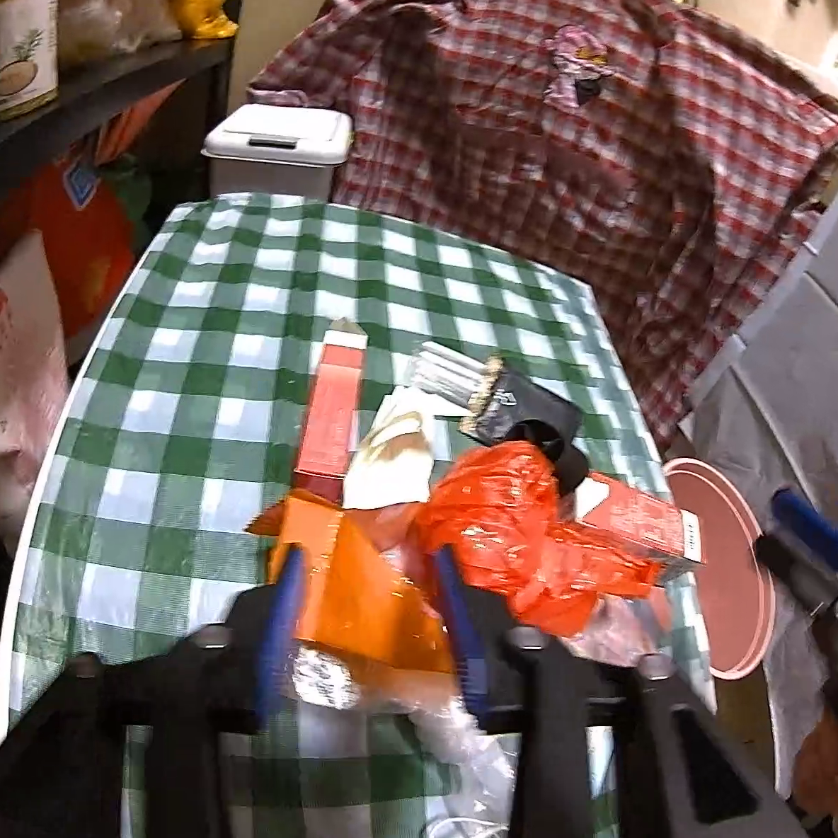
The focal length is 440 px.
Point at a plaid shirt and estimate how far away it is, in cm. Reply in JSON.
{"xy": [601, 132], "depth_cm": 46.4}
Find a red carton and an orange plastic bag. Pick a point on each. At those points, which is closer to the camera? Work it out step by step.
Red carton: pixel (333, 401), depth ≈ 23.9 cm
Orange plastic bag: pixel (495, 507), depth ≈ 18.4 cm
Compare the depths: 18.4 < 23.9
Answer: orange plastic bag
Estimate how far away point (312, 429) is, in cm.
22.7
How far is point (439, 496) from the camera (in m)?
0.20
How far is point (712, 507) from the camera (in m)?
0.42
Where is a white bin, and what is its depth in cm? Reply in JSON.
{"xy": [266, 148], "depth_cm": 45.1}
